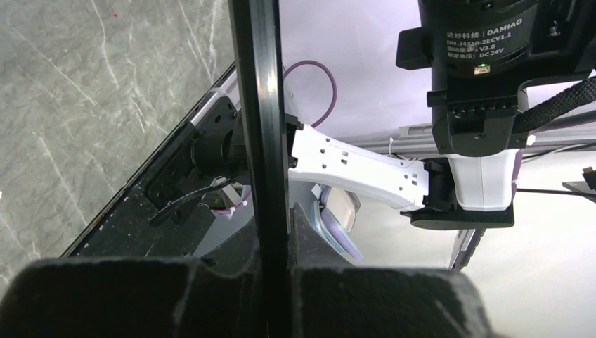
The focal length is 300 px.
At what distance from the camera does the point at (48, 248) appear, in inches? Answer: 10.7 inches from the camera.
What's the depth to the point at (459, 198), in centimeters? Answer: It's roughly 35.3 centimeters from the lens.
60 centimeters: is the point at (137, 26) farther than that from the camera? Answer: no
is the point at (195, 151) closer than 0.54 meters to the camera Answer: yes
